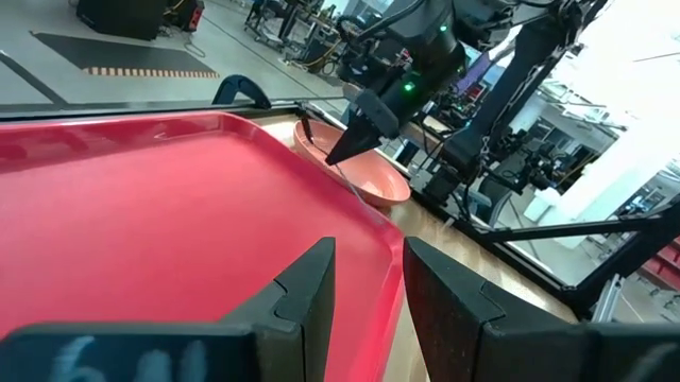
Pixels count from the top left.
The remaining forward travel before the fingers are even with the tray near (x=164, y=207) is 19.6 cm.
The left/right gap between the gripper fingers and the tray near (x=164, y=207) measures 17.5 cm to the left.
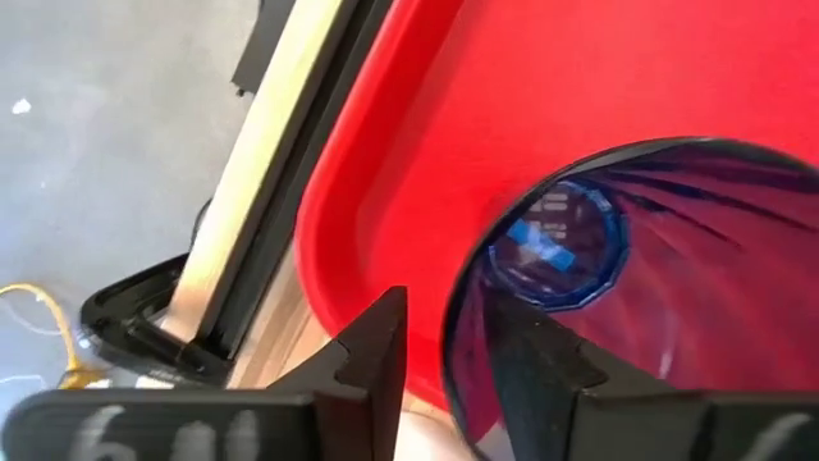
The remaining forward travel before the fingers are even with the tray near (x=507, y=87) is 9.5 cm.
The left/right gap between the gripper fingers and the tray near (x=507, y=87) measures 3.1 cm to the right.
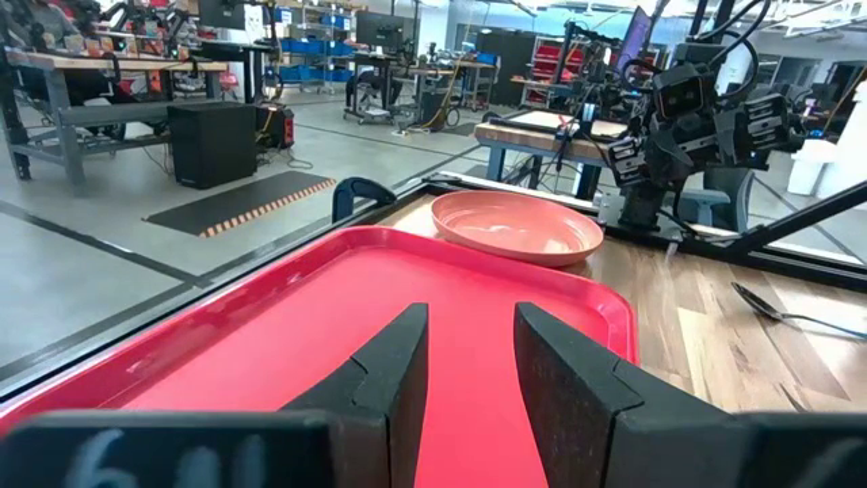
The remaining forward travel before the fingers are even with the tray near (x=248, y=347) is 20.9 cm.
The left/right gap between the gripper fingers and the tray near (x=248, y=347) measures 16.3 cm to the left.
